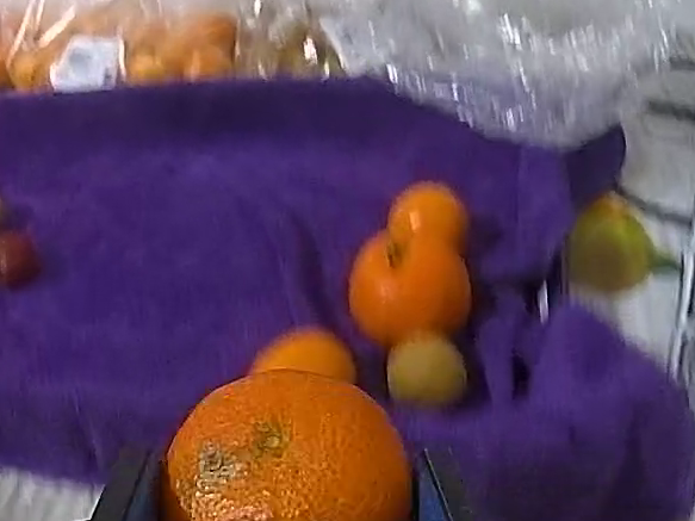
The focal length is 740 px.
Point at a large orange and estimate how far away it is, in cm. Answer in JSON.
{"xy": [287, 471], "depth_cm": 10.4}
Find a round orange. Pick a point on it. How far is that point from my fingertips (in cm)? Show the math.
Where the fingertips would meet: at (291, 481), depth ≈ 12.9 cm
Round orange: at (407, 283), depth ≈ 23.8 cm
Ahead = object depth - fingertip depth = 23.8 - 12.9 = 10.9 cm
Right of the fingertips ≈ 3.9 cm
Down from the fingertips ≈ -3.5 cm
Distance = sqrt(ahead^2 + right^2 + down^2) = sqrt(10.9^2 + 3.9^2 + (-3.5)^2) = 12.1 cm
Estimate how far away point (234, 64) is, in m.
0.420
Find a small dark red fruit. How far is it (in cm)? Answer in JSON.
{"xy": [10, 256], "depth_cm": 30.7}
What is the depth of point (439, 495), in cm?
10.3
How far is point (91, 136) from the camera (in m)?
0.385
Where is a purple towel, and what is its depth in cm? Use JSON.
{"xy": [202, 218], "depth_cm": 33.2}
